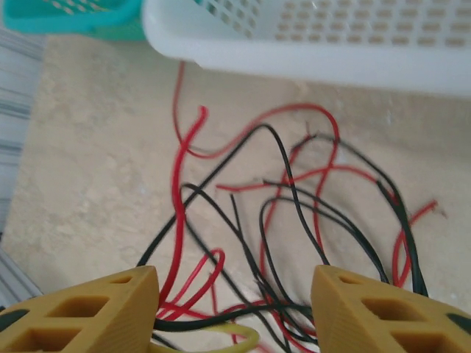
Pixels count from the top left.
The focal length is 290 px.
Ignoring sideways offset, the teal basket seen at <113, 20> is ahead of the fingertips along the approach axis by 0.18m.
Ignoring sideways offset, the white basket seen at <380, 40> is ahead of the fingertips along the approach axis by 0.16m.
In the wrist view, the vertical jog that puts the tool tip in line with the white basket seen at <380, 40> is 0.07m up.
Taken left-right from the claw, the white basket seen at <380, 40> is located 0.10m right.
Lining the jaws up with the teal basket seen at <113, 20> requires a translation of 0.09m left and 0.08m up.
